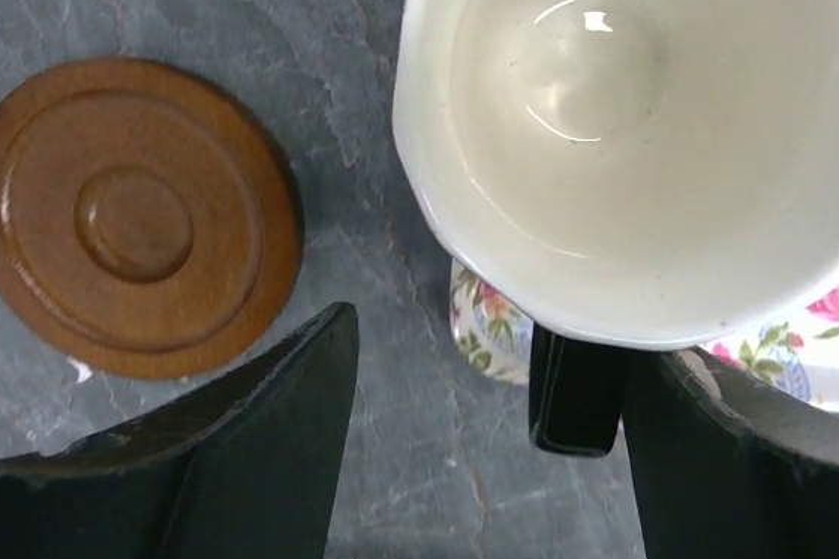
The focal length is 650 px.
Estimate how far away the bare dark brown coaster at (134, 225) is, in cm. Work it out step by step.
Physical span ≈ 10.8 cm
Edges: (10, 94), (254, 337)
Span in the image = √((254 - 10)² + (337 - 94)²) = 344 px
Distance = focal length · physical span / span in the image = 650 · 10.8 / 344 = 20.4 cm
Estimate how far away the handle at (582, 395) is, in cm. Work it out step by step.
Physical span ≈ 1.9 cm
Edges: (531, 386), (621, 402)
Span in the image = √((621 - 531)² + (402 - 386)²) = 91 px
Distance = focal length · physical span / span in the image = 650 · 1.9 / 91 = 13.6 cm
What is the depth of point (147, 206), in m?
0.215
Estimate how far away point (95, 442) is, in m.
0.076
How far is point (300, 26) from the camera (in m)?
0.205
